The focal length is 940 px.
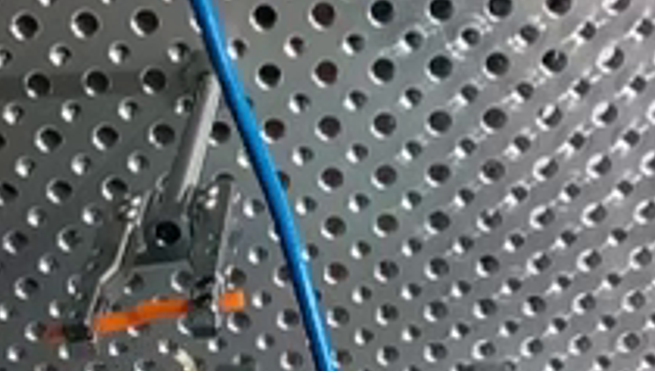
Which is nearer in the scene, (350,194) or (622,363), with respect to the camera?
(350,194)

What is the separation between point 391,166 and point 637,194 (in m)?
0.095

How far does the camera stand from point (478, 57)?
0.333 meters

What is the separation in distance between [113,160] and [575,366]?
0.204 meters

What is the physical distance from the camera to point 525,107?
0.341m

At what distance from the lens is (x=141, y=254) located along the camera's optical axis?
0.225 meters

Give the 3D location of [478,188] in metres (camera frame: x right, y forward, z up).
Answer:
(0.057, 0.353, -0.001)

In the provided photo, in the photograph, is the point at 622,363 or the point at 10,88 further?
the point at 622,363

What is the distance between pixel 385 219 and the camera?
36.1 centimetres

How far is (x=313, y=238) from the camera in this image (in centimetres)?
36.0

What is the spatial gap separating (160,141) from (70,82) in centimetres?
3.7

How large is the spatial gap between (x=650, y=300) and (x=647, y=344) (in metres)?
0.021

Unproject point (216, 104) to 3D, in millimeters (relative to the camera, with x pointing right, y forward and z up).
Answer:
(-36, 309, 26)

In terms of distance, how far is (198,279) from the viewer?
7.58 inches

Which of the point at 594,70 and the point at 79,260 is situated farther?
the point at 79,260

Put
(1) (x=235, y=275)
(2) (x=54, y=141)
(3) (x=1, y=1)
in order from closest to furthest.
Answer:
1. (3) (x=1, y=1)
2. (2) (x=54, y=141)
3. (1) (x=235, y=275)

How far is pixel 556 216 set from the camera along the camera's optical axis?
359 mm

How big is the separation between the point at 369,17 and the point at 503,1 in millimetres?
47

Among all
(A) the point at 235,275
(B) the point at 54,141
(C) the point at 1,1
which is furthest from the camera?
(A) the point at 235,275

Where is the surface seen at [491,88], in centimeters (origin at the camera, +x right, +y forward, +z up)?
(5.8, 33.8, 3.4)

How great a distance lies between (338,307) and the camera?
373mm

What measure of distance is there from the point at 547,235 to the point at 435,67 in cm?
8.0

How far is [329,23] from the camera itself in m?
0.332
